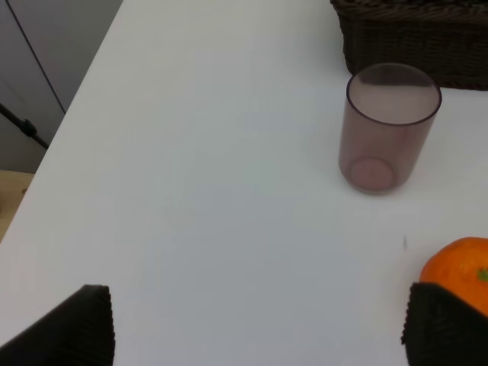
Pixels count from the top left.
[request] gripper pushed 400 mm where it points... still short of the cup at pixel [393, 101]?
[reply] no
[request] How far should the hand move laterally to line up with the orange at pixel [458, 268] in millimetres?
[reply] 127 mm to the right
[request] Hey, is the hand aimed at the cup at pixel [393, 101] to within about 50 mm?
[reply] no
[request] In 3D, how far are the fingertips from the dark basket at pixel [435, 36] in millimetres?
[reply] 338 mm
